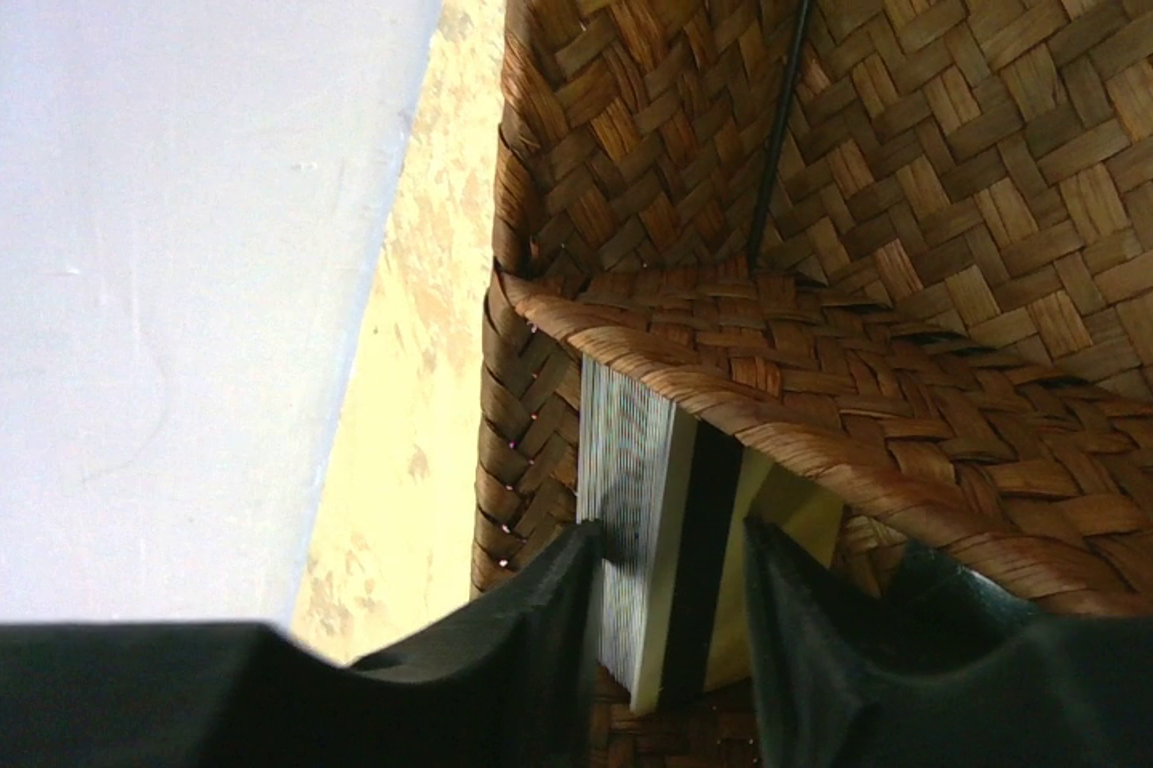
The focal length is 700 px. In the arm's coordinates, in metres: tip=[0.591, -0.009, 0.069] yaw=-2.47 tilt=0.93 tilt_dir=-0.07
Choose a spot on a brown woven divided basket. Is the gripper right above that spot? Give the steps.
Brown woven divided basket: at (1059, 192)
Going straight down, the gripper lands at: (671, 563)
Offset right in the picture ≈ 0.056 m
Offset up in the picture ≈ 0.075 m
Picture right, in the arm's axes = (cos(yaw), sin(yaw)) = (cos(-2.47), sin(-2.47)) = (-0.783, -0.622)
Picture up, in the arm's axes = (-sin(yaw), cos(yaw)) = (0.622, -0.783)
Move = offset right × picture right + offset up × picture up = 0.056 × (-0.783, -0.622) + 0.075 × (0.622, -0.783) = (0.003, -0.094) m
Goal = tip + move = (0.591, -0.009) + (0.003, -0.094) = (0.594, -0.103) m
Length of the move = √(0.003² + (-0.094)²) = 0.094 m
Lined up (within 0.02 m)? 0.094 ≥ 0.02, so no
